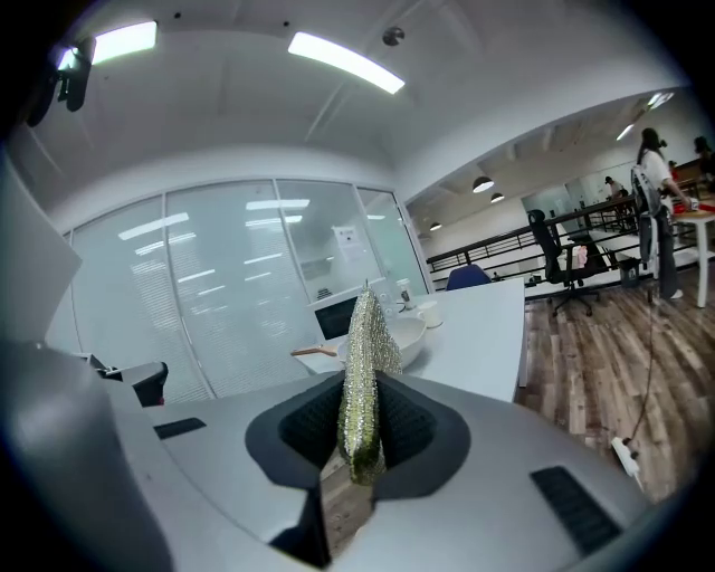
depth to the scrubber near [365, 368] (cm): 9
depth to the point at [447, 169] (cm): 213
depth to the point at [339, 164] (cm): 206
depth to the point at [406, 273] (cm): 254
